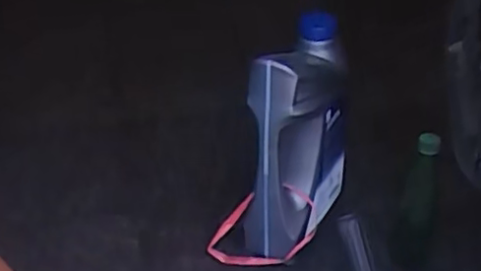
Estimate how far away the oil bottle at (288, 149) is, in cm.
95.9
